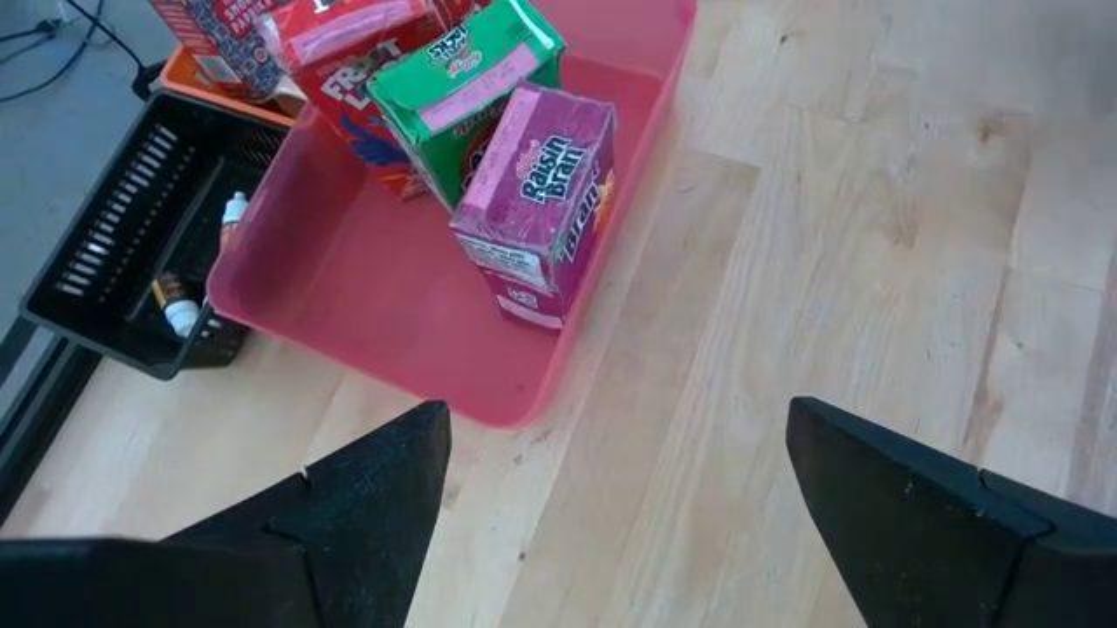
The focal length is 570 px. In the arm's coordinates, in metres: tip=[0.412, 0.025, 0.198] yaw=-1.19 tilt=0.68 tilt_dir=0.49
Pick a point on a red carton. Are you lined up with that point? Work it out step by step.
Red carton: pixel (335, 37)
Going straight down, the gripper lands at: (616, 475)
Gap right in the image ~ -0.115 m
Gap up in the image ~ 0.176 m
Image right, in the arm's axes = (cos(yaw), sin(yaw)) = (cos(-1.19), sin(-1.19)) = (0.372, -0.928)
Image up, in the arm's axes = (-sin(yaw), cos(yaw)) = (0.928, 0.372)
Move = gap right * image right + gap up * image up = -0.115 * (0.372, -0.928) + 0.176 * (0.928, 0.372) = (0.121, 0.172) m
Target = tip + move = (0.412, 0.025) + (0.121, 0.172) = (0.533, 0.197) m
Length of the move = sqrt(0.121**2 + 0.172**2) = 0.210 m
Lined up (within 0.02 m)? 0.210 >= 0.02, so no
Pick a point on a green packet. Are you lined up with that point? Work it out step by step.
Green packet: pixel (440, 93)
Going straight down, the gripper lands at: (616, 475)
Gap right in the image ~ -0.068 m
Gap up in the image ~ 0.146 m
Image right, in the arm's axes = (cos(yaw), sin(yaw)) = (cos(-1.19), sin(-1.19)) = (0.372, -0.928)
Image up, in the arm's axes = (-sin(yaw), cos(yaw)) = (0.928, 0.372)
Move = gap right * image right + gap up * image up = -0.068 * (0.372, -0.928) + 0.146 * (0.928, 0.372) = (0.110, 0.117) m
Target = tip + move = (0.412, 0.025) + (0.110, 0.117) = (0.522, 0.142) m
Length of the move = sqrt(0.110**2 + 0.117**2) = 0.161 m
Lined up (within 0.02 m)? 0.161 >= 0.02, so no
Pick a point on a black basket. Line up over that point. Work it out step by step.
Black basket: pixel (196, 154)
Going straight down, the gripper lands at: (616, 475)
Gap right in the image ~ -0.270 m
Gap up in the image ~ 0.204 m
Image right, in the arm's axes = (cos(yaw), sin(yaw)) = (cos(-1.19), sin(-1.19)) = (0.372, -0.928)
Image up, in the arm's axes = (-sin(yaw), cos(yaw)) = (0.928, 0.372)
Move = gap right * image right + gap up * image up = -0.270 * (0.372, -0.928) + 0.204 * (0.928, 0.372) = (0.089, 0.326) m
Target = tip + move = (0.412, 0.025) + (0.089, 0.326) = (0.501, 0.351) m
Length of the move = sqrt(0.089**2 + 0.326**2) = 0.338 m
Lined up to begin with (within 0.02 m)? 0.338 >= 0.02, so no
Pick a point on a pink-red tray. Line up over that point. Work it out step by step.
Pink-red tray: pixel (346, 276)
Going straight down, the gripper lands at: (616, 475)
Gap right in the image ~ -0.164 m
Gap up in the image ~ 0.121 m
Image right, in the arm's axes = (cos(yaw), sin(yaw)) = (cos(-1.19), sin(-1.19)) = (0.372, -0.928)
Image up, in the arm's axes = (-sin(yaw), cos(yaw)) = (0.928, 0.372)
Move = gap right * image right + gap up * image up = -0.164 * (0.372, -0.928) + 0.121 * (0.928, 0.372) = (0.051, 0.197) m
Target = tip + move = (0.412, 0.025) + (0.051, 0.197) = (0.463, 0.222) m
Length of the move = sqrt(0.051**2 + 0.197**2) = 0.203 m
Lined up to begin with (within 0.02 m)? 0.203 >= 0.02, so no
